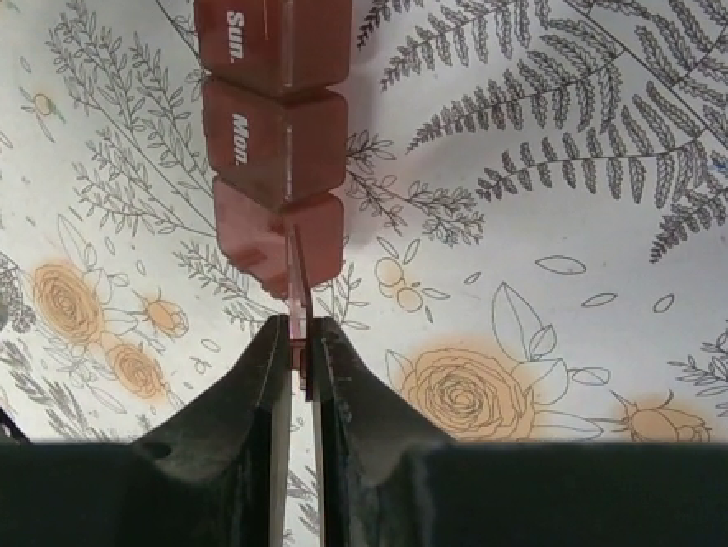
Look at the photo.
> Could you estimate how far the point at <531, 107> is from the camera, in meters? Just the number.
0.161
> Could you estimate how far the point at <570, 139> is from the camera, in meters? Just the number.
0.161
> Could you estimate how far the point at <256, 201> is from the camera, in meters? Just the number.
0.168
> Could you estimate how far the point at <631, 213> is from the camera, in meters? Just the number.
0.163
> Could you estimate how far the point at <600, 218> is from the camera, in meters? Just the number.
0.167
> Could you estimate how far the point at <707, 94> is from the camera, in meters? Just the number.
0.146
